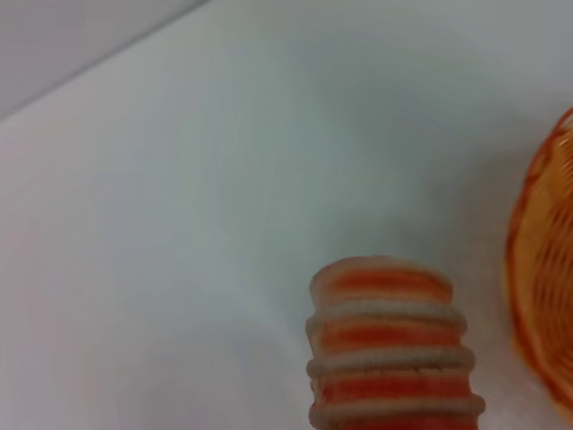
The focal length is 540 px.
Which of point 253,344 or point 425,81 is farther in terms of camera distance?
point 425,81

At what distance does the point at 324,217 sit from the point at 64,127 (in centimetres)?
16.0

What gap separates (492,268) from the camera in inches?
11.74

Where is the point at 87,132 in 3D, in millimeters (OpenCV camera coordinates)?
(-113, -50, 321)

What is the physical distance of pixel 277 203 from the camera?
0.309 m

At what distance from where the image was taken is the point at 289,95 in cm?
33.7

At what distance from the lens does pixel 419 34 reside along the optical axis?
1.175 ft

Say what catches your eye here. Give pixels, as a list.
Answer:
- long bread [389,349]

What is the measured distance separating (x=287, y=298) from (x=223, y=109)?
123 millimetres

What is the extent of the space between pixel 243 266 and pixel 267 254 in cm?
1.5

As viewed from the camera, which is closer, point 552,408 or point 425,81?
point 552,408

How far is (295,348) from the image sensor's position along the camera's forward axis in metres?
0.276

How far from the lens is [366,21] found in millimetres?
361

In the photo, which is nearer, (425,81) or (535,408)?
(535,408)

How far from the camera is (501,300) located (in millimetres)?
291

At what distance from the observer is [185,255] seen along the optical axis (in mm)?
293

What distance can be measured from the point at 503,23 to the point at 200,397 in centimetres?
30.0

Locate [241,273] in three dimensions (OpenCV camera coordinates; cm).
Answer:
(-2.1, 3.0, 29.1)
